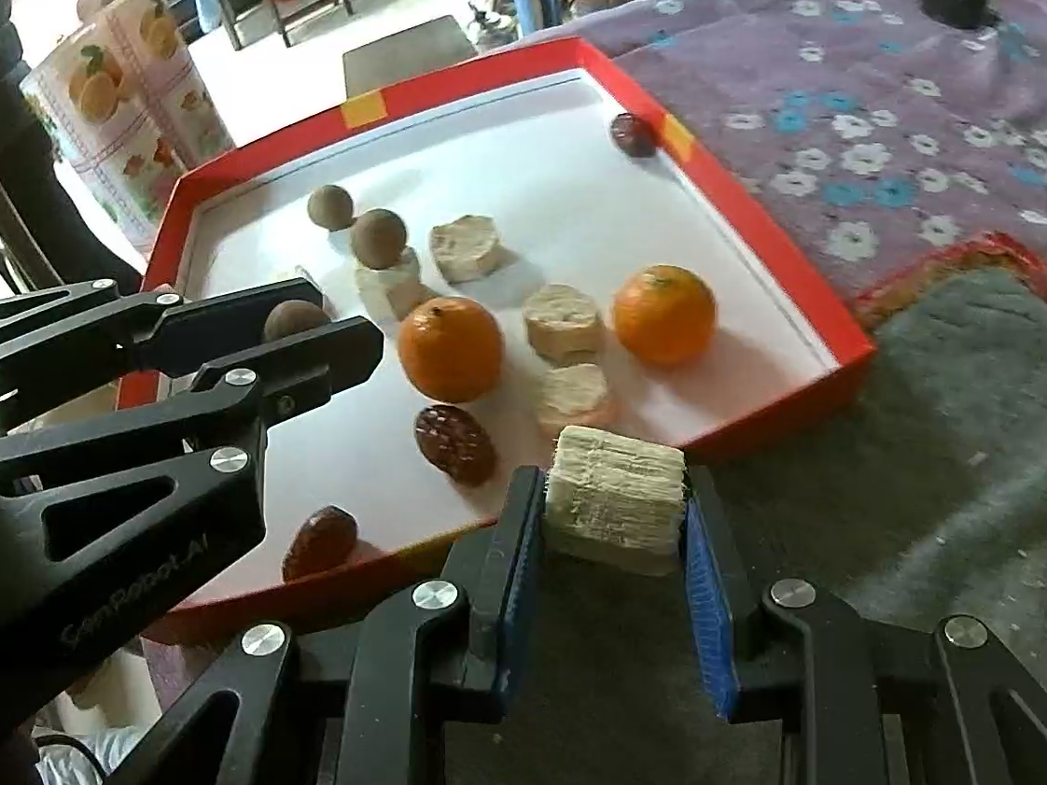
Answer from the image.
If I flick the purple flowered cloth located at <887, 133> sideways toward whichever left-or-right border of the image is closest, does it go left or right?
right

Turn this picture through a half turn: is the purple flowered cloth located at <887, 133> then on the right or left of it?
left

